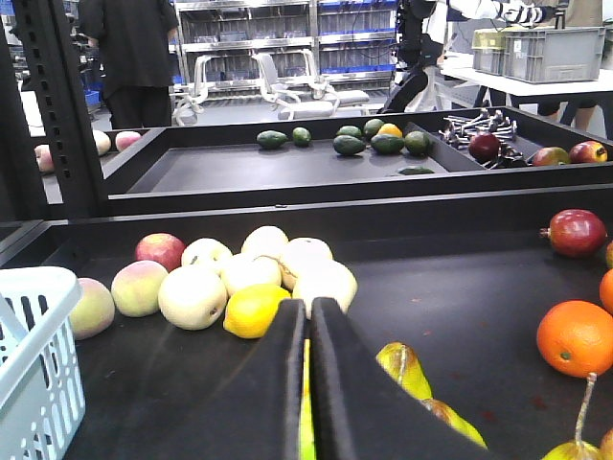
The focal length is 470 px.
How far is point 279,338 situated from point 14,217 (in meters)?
0.925

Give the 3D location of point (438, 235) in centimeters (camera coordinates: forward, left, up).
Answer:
(85.2, -24.2, -3.6)

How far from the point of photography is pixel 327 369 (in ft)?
0.281

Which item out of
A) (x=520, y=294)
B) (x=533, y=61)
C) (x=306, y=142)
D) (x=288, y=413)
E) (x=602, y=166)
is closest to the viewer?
(x=288, y=413)

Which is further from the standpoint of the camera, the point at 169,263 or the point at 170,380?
the point at 169,263

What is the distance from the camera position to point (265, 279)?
0.637m

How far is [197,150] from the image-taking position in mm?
1548

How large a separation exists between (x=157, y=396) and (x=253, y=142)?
117.3cm

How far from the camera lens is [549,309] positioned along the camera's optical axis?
625mm

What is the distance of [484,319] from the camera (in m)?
0.610

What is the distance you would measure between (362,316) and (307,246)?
0.414ft

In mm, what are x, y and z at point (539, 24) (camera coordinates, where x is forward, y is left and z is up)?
(2118, -1049, 849)

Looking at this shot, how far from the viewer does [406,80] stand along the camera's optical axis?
2.479 metres

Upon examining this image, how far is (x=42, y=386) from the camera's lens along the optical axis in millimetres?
389

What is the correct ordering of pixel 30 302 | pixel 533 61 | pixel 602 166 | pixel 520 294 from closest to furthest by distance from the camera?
1. pixel 30 302
2. pixel 520 294
3. pixel 602 166
4. pixel 533 61

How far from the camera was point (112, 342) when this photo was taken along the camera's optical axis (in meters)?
0.609

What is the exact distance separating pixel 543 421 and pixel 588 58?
2.035m

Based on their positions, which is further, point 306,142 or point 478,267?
point 306,142

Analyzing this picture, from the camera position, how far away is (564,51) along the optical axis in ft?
6.569

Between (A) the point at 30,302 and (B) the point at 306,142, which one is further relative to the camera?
(B) the point at 306,142

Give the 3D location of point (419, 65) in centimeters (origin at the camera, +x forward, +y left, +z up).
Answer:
(243.0, -59.0, 76.6)

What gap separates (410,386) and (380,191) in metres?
0.549

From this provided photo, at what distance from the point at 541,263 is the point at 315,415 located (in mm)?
736
